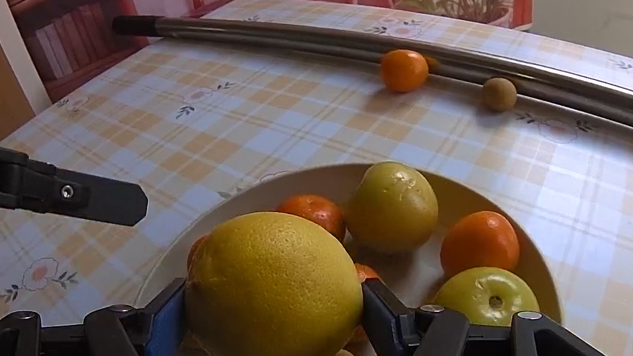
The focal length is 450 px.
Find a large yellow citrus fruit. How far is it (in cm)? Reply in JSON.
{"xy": [272, 294], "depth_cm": 10.8}
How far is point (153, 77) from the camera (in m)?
0.48
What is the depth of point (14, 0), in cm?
61.4
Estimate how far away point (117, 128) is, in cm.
40.4
